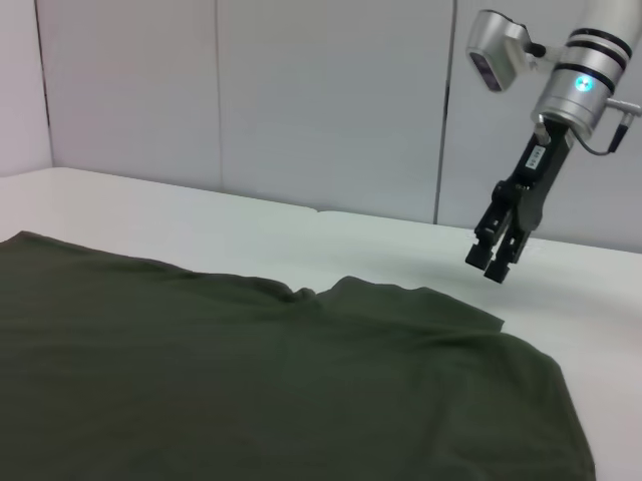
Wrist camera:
**how far away is point 214,92 from the camera in this shot
Roughly is fine. Reply in plain English.**
It's about 96 centimetres away.

**Point 427,329 vs point 65,276: is the first one nearer the camera?**
yes

**If you measured from the camera, how much farther would point 304,157 be than point 278,305? Roughly is fine. Reply in plain English.**
It's 35 centimetres farther away.

**Need to know the nearer one: point 513,29 or point 521,420. Reply in plain English.**
Point 521,420, it seems.

**Along the viewing direction, how far away is the sleeve at 421,301? Roughly is fine. Reply in plain English.**
I'd estimate 60 centimetres.

